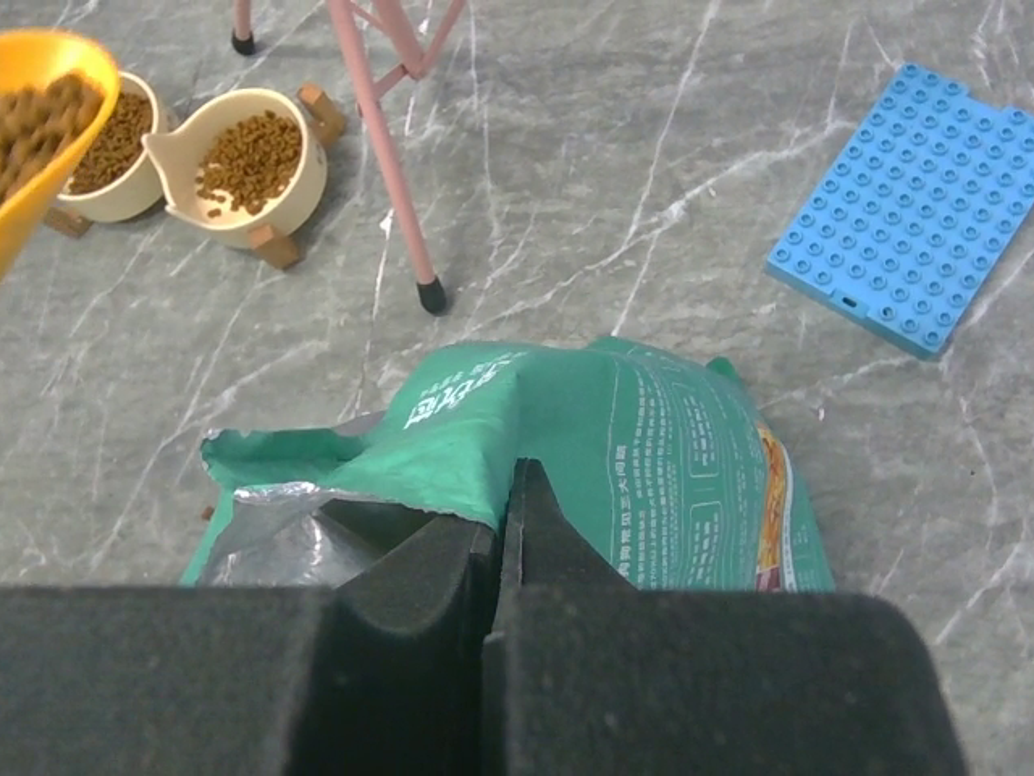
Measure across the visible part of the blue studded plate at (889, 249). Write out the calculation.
Real size ≈ 12.7 cm
Edge pixels: (840, 153), (1000, 253)
Size in pixels = √((1000 - 840)² + (253 - 153)²) = 189 px
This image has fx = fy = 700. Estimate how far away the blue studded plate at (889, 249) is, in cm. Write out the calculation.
Distance from the camera = focal length × real size / size in pixels = 700 × 12.7 / 189 = 47.0 cm
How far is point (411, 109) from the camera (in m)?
0.61
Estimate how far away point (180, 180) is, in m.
0.57
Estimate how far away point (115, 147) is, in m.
0.61
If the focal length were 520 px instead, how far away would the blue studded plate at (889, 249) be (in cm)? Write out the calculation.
Distance from the camera = focal length × real size / size in pixels = 520 × 12.7 / 189 = 34.9 cm
